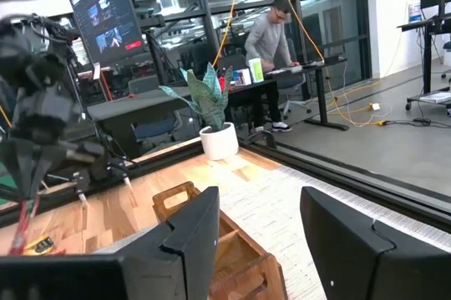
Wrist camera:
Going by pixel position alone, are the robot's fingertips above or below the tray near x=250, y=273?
In the image, the robot's fingertips are above the tray near x=250, y=273.

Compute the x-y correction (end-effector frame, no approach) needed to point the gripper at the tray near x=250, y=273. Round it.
You'd go 0 centimetres left and 13 centimetres down.

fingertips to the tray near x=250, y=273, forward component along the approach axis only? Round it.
9 centimetres more.

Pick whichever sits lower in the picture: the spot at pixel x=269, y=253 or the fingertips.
In the picture, the spot at pixel x=269, y=253 appears lower than the fingertips.

